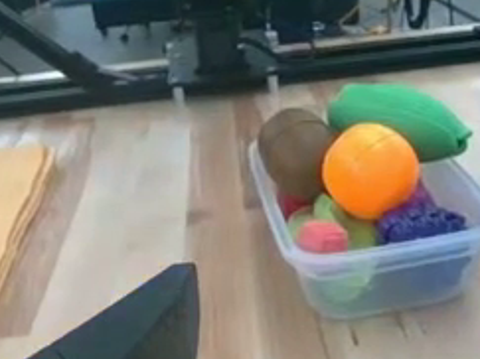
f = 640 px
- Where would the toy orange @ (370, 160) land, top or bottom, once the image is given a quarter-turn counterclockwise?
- top
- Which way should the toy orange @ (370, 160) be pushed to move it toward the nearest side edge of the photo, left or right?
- right
